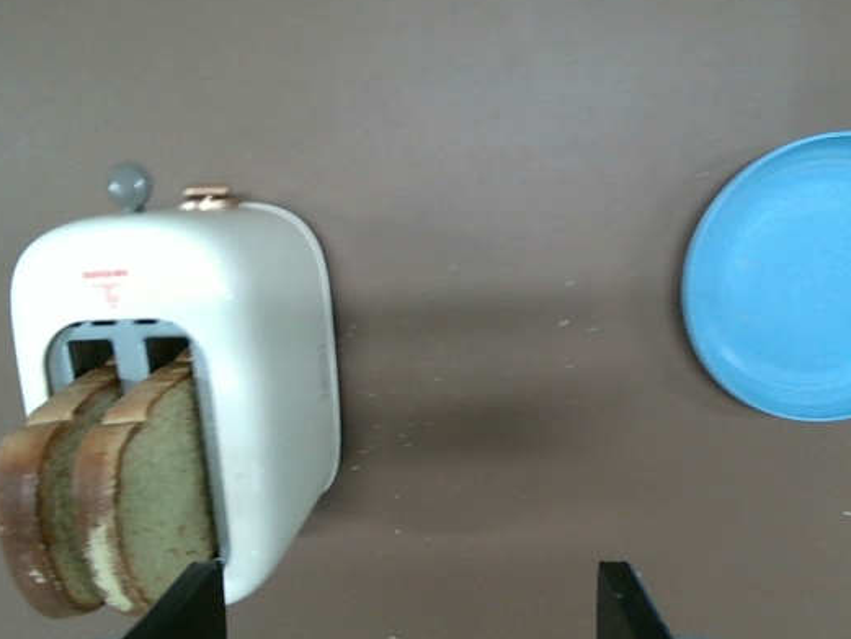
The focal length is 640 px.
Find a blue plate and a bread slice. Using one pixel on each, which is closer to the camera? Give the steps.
Blue plate: at (827, 270), depth ≈ 44.2 cm
Bread slice: at (35, 451), depth ≈ 27.3 cm
Compare the depths: 27.3 < 44.2
Closer: bread slice
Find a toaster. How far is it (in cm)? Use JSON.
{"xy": [216, 278], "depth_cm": 31.1}
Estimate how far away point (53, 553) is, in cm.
27.6
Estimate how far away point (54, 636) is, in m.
0.555
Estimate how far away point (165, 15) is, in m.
0.439
